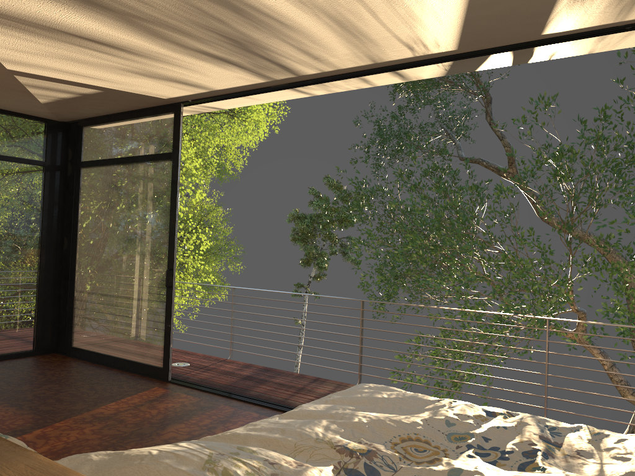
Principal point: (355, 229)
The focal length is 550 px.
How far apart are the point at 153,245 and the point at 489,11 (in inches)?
146

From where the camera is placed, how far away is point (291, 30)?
270 cm

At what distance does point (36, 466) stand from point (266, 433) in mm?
1268

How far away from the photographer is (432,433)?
1962 millimetres

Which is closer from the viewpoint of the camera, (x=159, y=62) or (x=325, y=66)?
(x=159, y=62)

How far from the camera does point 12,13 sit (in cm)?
225

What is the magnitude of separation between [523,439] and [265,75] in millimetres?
2937

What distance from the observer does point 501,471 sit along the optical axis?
1.68 metres

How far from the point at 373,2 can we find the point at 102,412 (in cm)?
336

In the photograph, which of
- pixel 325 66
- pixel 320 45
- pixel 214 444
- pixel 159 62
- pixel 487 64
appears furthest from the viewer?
pixel 487 64

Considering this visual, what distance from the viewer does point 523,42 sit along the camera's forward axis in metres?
3.21

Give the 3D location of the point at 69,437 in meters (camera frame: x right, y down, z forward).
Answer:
(-1.78, 1.29, 3.42)

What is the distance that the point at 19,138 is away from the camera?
18.2 ft

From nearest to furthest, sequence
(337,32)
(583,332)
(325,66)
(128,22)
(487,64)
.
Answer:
(128,22) → (337,32) → (325,66) → (487,64) → (583,332)

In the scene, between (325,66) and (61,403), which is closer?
(325,66)

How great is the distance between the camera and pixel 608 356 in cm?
956

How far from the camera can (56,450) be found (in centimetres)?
320

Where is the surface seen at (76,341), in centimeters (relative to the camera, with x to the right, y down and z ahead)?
(-289, 116, 566)

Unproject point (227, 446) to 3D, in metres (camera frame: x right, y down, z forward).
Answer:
(-0.38, 0.64, 1.63)

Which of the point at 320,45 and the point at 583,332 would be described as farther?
the point at 583,332

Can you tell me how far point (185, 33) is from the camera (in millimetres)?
2666

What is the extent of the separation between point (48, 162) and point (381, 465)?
5.47m

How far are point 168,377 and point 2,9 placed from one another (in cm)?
343
